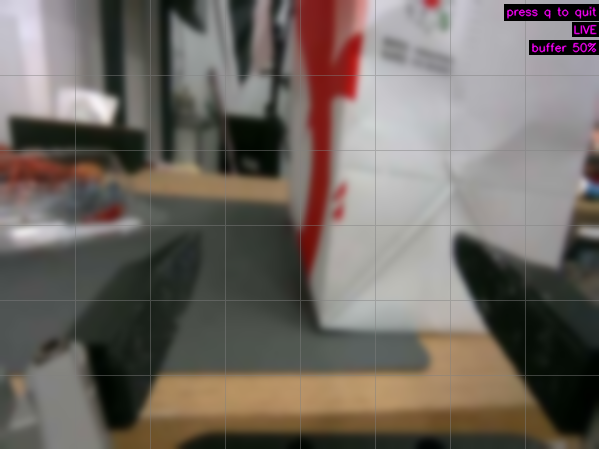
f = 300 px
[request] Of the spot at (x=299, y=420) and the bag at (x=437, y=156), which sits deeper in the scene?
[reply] the bag at (x=437, y=156)
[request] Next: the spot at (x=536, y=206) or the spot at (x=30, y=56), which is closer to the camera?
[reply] the spot at (x=536, y=206)
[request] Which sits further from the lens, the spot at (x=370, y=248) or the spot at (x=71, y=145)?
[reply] the spot at (x=71, y=145)
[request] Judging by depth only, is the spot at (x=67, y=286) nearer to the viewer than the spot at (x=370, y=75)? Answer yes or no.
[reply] no
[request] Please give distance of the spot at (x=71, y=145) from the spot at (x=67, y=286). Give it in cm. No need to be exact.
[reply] approx. 49 centimetres
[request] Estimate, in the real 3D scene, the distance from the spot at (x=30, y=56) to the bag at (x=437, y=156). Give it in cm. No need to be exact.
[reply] approx. 87 centimetres
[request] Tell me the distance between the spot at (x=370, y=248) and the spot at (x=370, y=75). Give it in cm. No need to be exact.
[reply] approx. 9 centimetres
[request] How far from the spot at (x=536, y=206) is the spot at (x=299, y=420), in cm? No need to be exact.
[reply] approx. 21 centimetres
